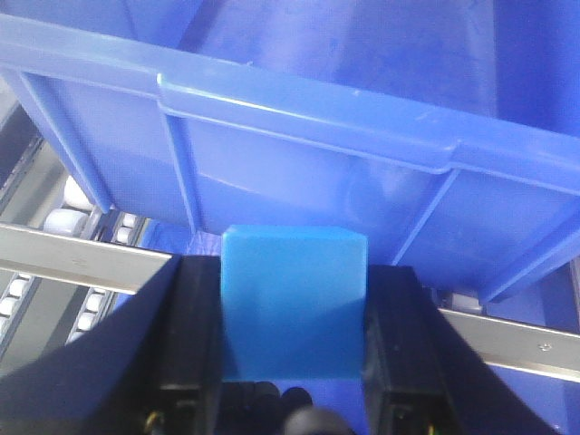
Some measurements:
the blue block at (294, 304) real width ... 3.2 cm.
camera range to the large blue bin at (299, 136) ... 18.2 cm.
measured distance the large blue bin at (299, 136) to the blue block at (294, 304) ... 9.4 cm.
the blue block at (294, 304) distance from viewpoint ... 10.1 cm.
